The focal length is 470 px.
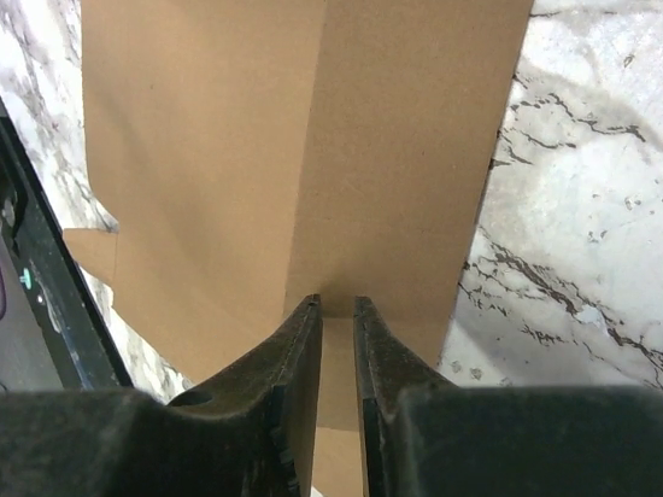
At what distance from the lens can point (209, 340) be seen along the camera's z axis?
27.4 cm

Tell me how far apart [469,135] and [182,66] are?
16.8cm

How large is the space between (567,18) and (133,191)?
0.269 meters

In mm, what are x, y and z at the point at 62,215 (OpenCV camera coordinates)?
(-239, -30, 429)

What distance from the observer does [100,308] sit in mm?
399

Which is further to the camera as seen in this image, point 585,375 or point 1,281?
point 1,281

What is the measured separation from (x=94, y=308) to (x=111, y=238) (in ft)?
0.380

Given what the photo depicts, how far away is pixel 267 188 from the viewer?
210 millimetres

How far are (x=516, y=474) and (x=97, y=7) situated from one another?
36.0 centimetres

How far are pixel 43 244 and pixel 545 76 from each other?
48.4cm

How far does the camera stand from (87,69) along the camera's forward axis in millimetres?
327

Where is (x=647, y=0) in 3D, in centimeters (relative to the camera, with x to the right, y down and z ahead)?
(7.9, -6.2, 11.1)

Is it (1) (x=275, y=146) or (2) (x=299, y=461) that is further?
(1) (x=275, y=146)

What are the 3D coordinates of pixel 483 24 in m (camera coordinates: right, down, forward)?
(0.045, -0.066, 0.136)

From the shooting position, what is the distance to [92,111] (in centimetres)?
33.4

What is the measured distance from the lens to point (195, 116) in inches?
9.70

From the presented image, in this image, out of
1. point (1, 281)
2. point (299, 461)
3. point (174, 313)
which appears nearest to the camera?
point (299, 461)

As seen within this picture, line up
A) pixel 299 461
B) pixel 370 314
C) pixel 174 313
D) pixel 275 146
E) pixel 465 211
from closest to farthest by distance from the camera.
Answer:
pixel 299 461, pixel 370 314, pixel 465 211, pixel 275 146, pixel 174 313

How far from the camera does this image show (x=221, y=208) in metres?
0.241

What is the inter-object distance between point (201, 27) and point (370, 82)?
11.7 centimetres

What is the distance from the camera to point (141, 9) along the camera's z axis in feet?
0.878

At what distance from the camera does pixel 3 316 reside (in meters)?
0.632
